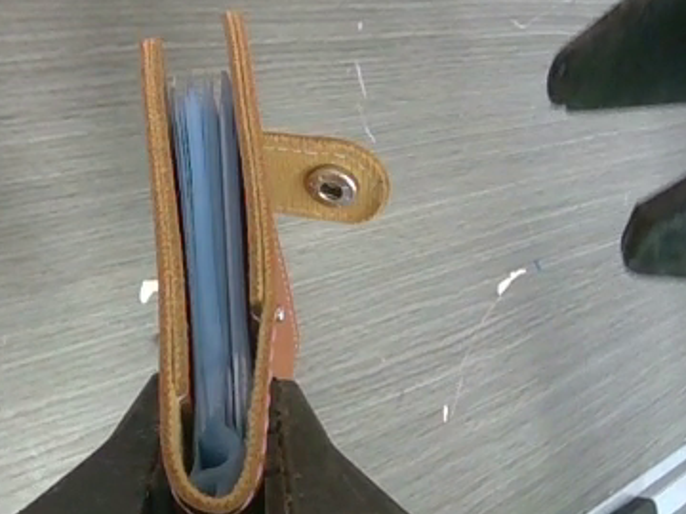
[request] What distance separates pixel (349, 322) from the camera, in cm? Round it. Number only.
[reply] 38
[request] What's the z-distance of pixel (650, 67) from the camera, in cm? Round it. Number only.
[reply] 18
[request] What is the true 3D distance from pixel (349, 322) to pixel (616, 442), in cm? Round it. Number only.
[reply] 25
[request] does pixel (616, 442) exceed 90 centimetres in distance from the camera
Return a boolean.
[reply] False
